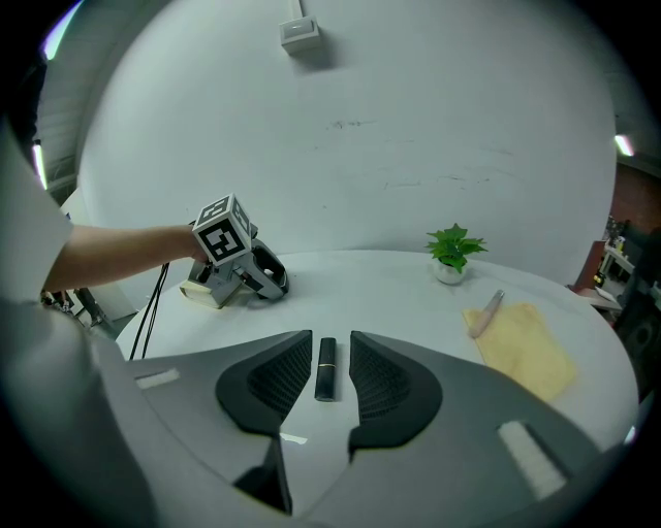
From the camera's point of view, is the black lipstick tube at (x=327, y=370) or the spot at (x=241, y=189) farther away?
That's the spot at (x=241, y=189).
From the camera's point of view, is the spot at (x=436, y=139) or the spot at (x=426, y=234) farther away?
That's the spot at (x=426, y=234).
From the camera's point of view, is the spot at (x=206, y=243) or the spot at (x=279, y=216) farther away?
That's the spot at (x=279, y=216).
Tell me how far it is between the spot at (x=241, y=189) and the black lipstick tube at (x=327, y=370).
The distance is about 0.472 m.
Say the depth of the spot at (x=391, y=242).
0.414 m.
